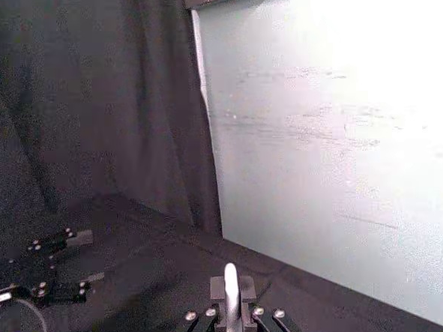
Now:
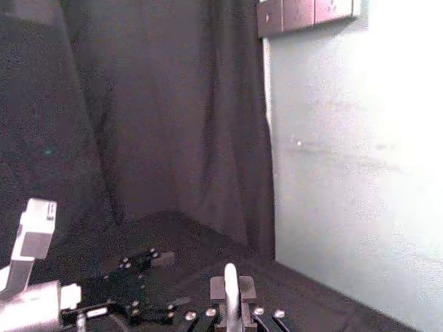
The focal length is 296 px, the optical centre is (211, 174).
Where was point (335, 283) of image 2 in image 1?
[277, 252]
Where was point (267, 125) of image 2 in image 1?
[203, 100]
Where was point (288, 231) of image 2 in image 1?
[231, 206]
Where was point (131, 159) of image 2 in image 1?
[59, 141]
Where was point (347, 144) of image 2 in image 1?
[278, 114]
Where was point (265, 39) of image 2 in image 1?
[193, 10]
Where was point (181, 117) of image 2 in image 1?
[111, 94]
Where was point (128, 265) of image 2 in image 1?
[38, 247]
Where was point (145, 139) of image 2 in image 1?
[73, 119]
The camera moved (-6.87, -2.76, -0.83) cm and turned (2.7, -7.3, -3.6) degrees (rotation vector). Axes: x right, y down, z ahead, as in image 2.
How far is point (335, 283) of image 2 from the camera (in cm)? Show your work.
Match in image 1: (277, 252)
Lens distortion: small
Corrected for the turn = (277, 252) rotated by (-2.7, 7.3, 3.6) degrees = (313, 276)
Shift in x = 313 - 335 = -22 px
Pixels from centre = 313 - 211 = 102 px
Depth = (focal length · move right - pixels from centre · move ahead) / shift = (296 · (-6.87) - 102 · (-0.83)) / (-22) = (-2033.52 - (-84.66)) / (-22) = -1948.86 / (-22) = 88.6 cm
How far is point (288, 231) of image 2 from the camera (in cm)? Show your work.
Match in image 1: (231, 206)
Lens distortion: small
Corrected for the turn = (231, 206) rotated by (-2.7, 7.3, 3.6) degrees = (267, 223)
Shift in x = 267 - 288 = -21 px
Pixels from centre = 267 - 211 = 56 px
Depth = (focal length · move right - pixels from centre · move ahead) / shift = (296 · (-6.87) - 56 · (-0.83)) / (-21) = (-2033.52 - (-46.48)) / (-21) = -1987.04 / (-21) = 94.6 cm
